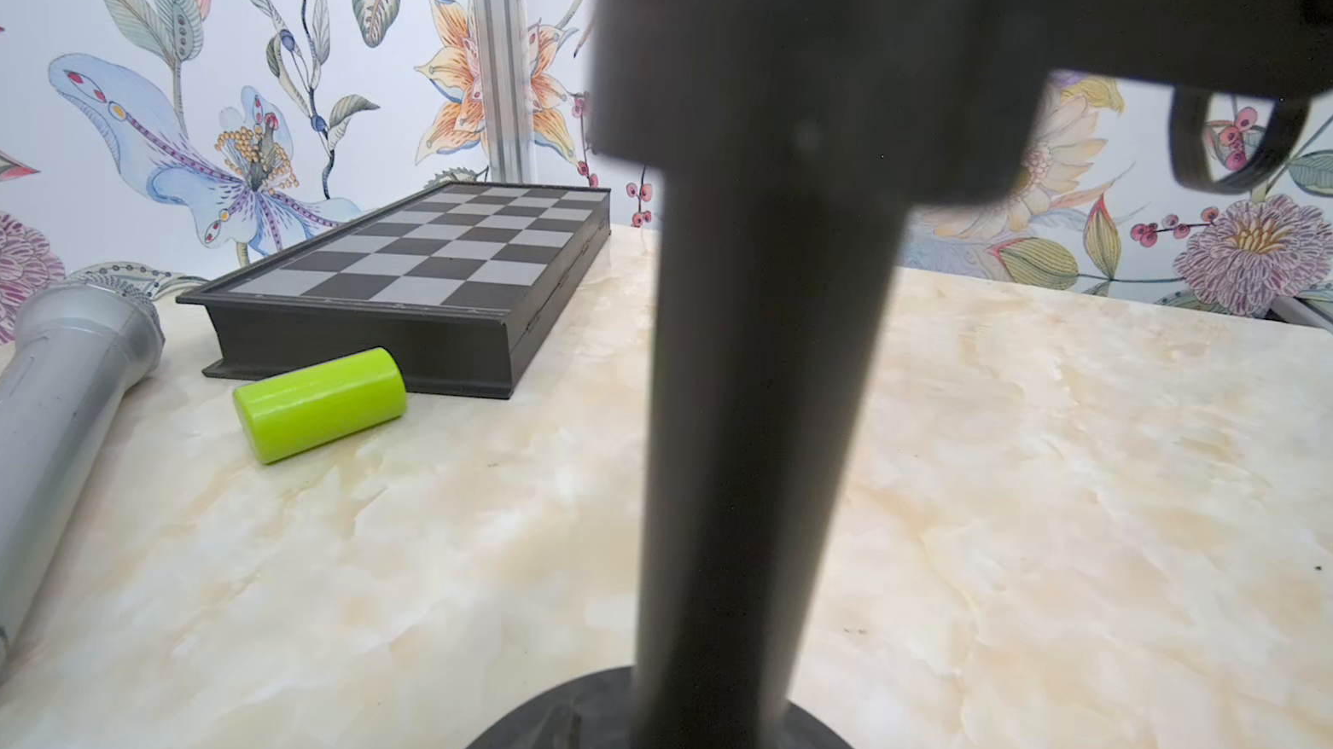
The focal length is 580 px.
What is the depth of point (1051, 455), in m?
0.252
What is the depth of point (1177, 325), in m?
0.386
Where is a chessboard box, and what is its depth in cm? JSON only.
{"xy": [456, 350], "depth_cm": 27.1}
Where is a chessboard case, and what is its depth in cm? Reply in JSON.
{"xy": [445, 279], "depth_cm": 30.7}
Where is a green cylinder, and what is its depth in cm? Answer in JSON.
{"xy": [332, 399], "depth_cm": 22.9}
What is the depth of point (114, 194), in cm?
37.6
